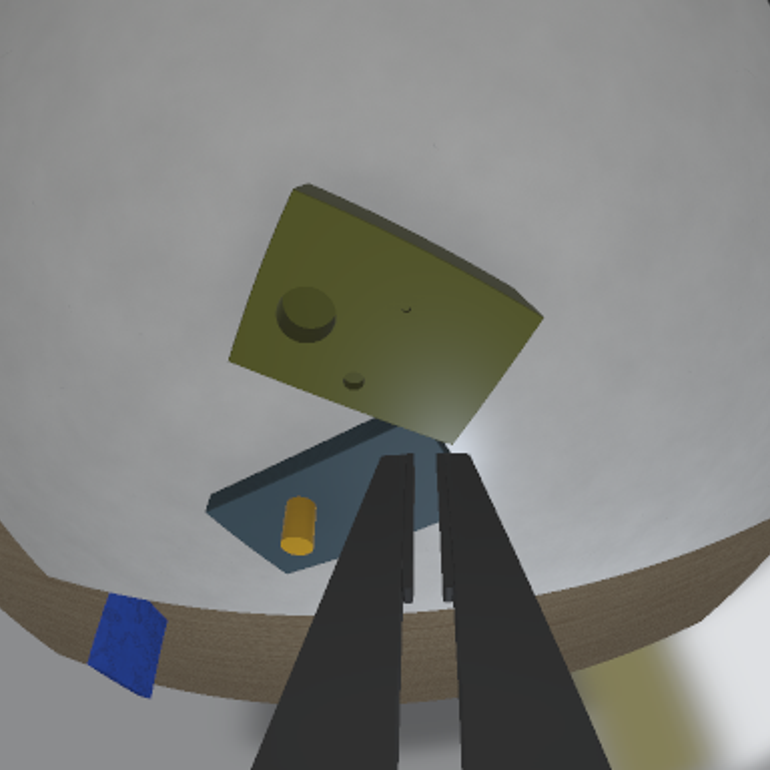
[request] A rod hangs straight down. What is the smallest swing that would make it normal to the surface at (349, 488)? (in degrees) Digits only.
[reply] 0
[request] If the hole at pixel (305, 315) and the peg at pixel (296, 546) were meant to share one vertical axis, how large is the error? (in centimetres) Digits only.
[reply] 15.9
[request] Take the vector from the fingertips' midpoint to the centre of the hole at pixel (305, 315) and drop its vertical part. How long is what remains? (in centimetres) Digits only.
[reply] 4.2
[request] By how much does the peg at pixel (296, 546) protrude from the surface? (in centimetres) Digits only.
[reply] 3.6
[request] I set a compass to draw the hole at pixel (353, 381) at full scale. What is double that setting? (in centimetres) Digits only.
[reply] 1.1
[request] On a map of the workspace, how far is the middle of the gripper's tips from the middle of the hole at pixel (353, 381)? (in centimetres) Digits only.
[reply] 3.6
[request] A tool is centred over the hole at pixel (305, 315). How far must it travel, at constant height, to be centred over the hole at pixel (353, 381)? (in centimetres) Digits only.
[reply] 4.0
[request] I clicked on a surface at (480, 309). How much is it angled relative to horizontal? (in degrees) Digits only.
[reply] 0
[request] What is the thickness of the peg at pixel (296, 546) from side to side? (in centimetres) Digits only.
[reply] 2.2
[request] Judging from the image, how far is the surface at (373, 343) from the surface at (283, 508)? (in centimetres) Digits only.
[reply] 16.2
